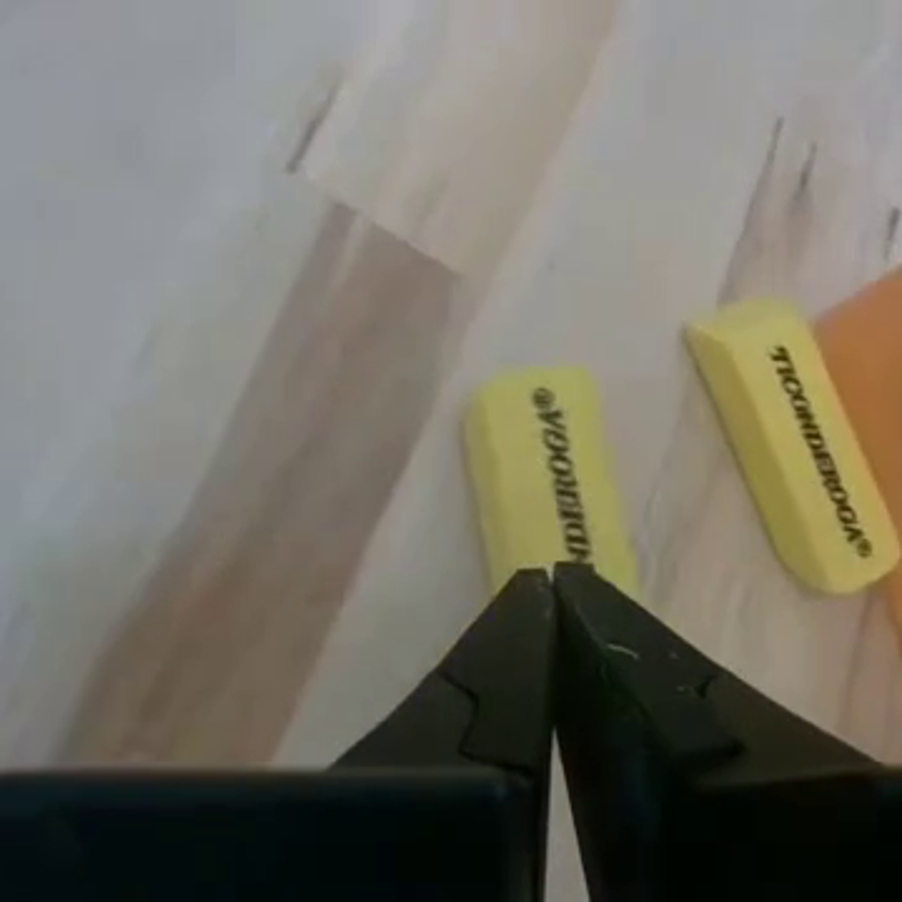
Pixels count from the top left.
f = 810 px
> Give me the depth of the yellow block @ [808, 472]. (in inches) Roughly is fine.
6 in.
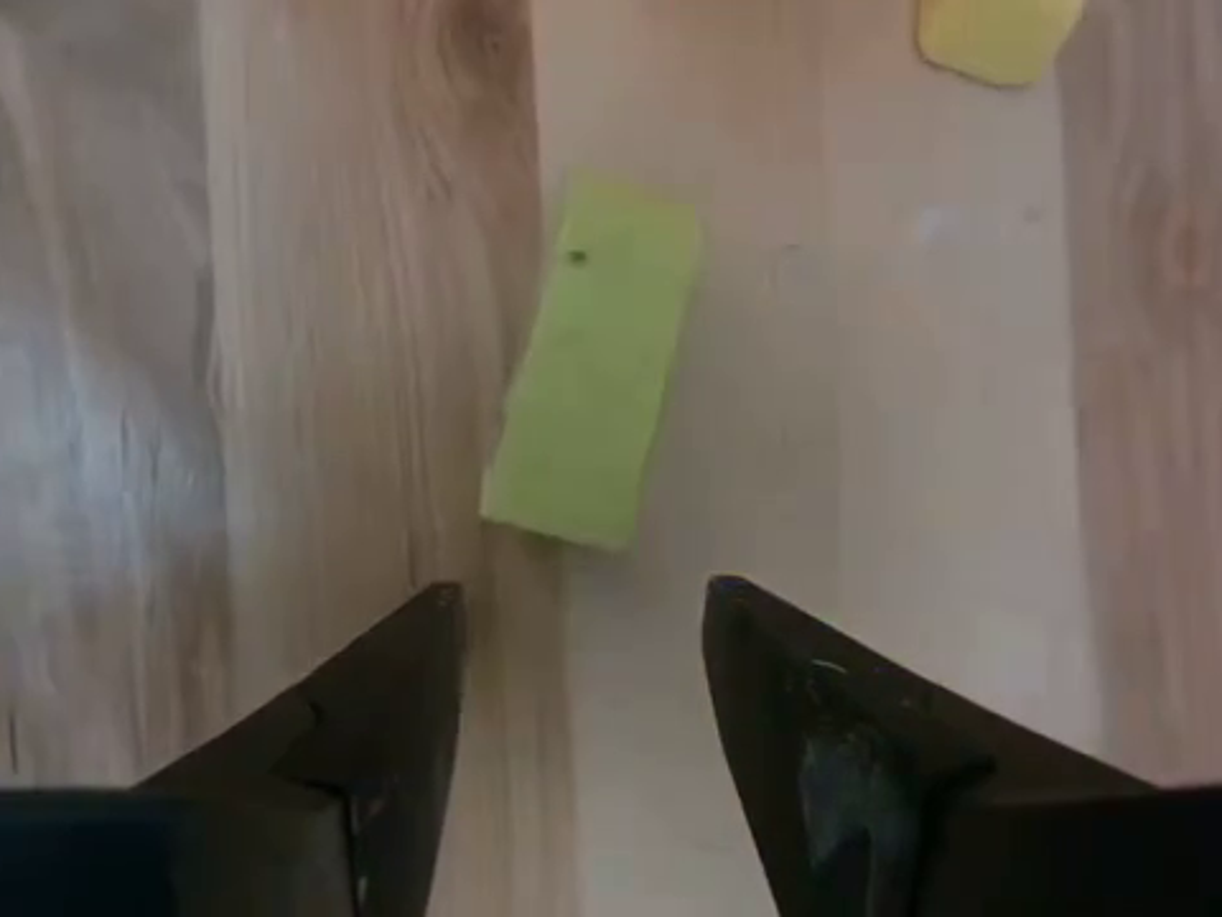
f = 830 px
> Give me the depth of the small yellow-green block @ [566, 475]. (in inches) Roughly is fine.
4 in.
